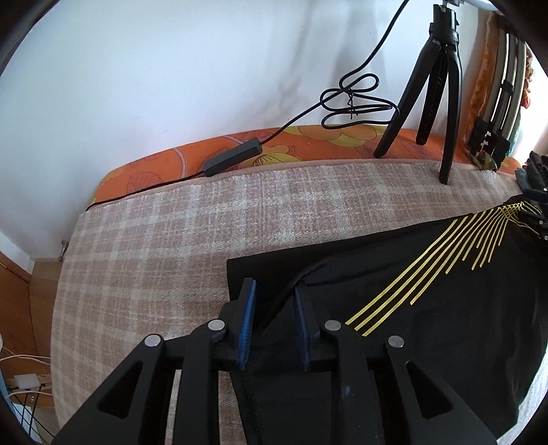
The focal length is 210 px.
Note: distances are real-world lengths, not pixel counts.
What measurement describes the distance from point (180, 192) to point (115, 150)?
0.629ft

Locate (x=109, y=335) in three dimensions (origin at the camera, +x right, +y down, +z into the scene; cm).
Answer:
(-15.2, 9.7, 13.2)

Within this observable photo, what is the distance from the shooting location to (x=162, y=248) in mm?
176

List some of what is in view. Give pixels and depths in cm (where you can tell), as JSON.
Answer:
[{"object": "checked beige blanket", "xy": [171, 246], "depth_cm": 17.6}, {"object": "black tripod", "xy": [432, 86]}]

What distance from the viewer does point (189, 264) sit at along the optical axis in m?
0.17

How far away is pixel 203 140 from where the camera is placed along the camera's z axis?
0.28 meters

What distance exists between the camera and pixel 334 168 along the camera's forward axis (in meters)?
0.20

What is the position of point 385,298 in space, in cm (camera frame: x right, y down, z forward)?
(7.9, 4.8, 12.8)

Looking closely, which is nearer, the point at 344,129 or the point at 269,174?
the point at 269,174

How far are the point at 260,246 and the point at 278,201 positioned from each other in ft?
0.15

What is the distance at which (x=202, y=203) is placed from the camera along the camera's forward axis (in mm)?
198

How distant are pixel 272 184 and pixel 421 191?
0.513 feet

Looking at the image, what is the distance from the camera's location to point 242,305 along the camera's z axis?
0.306 ft

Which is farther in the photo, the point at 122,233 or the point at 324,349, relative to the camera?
the point at 122,233

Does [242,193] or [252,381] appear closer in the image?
[252,381]

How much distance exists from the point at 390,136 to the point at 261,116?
6.55 inches

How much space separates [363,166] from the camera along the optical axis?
0.661ft

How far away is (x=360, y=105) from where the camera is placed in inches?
6.93
